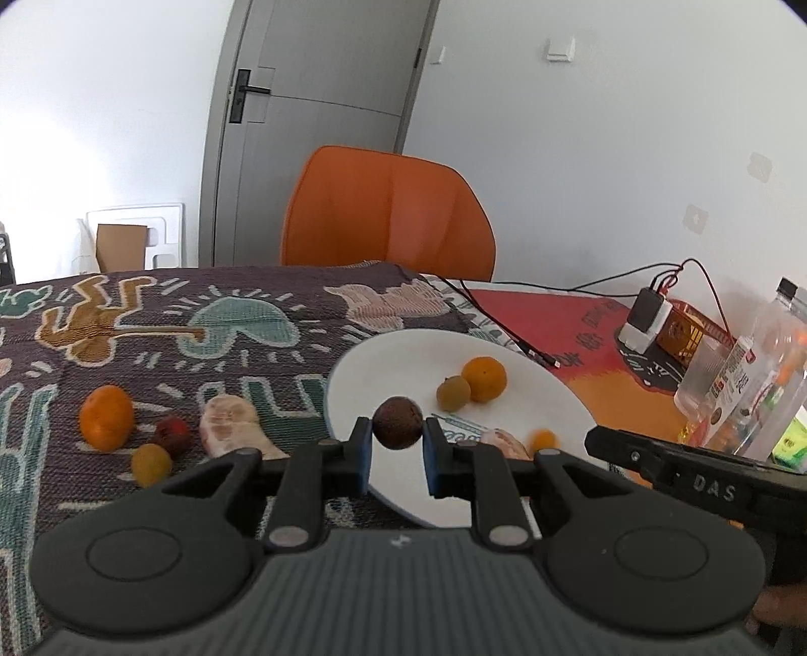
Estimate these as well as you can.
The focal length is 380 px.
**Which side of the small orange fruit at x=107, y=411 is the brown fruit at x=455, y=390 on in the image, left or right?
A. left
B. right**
B. right

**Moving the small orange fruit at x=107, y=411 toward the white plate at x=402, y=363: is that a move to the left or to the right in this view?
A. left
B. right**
B. right

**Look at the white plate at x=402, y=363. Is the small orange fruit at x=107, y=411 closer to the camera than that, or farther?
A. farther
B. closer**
B. closer

